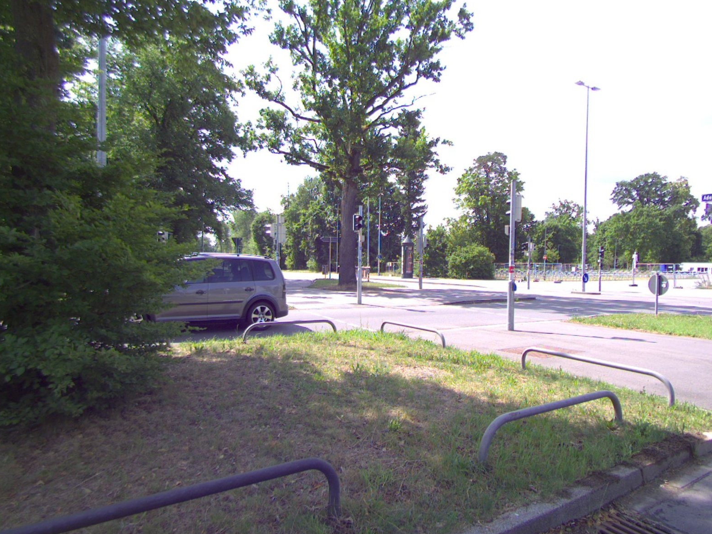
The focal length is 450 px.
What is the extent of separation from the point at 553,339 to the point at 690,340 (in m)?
2.85

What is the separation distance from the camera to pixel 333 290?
20.5m

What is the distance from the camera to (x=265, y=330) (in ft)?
31.8

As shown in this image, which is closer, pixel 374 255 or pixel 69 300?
pixel 69 300

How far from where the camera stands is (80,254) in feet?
11.5

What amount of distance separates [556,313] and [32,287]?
1356cm

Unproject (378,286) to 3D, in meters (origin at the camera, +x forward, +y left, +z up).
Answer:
(24.31, -1.22, -1.00)

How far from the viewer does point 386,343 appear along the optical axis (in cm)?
773

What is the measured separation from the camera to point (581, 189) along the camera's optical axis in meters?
27.8

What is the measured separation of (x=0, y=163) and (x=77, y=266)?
1.00 meters

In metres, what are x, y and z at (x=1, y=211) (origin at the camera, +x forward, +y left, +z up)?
(3.84, 3.06, 0.46)

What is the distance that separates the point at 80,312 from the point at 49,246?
71cm

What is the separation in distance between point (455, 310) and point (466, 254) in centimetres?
4192

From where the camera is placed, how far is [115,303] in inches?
150

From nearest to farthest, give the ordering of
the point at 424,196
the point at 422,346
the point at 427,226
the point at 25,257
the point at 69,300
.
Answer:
the point at 25,257, the point at 69,300, the point at 422,346, the point at 427,226, the point at 424,196

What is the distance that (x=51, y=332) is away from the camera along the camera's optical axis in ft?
10.9

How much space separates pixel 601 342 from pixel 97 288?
8.30 m

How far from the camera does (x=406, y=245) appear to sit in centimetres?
5777

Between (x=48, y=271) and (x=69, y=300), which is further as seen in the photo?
(x=69, y=300)

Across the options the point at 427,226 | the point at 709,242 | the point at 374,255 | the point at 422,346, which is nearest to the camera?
the point at 422,346

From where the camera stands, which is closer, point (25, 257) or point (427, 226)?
point (25, 257)

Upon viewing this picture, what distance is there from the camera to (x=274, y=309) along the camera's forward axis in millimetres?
10085

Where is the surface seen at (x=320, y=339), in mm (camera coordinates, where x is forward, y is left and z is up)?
(7865, 628, -1225)
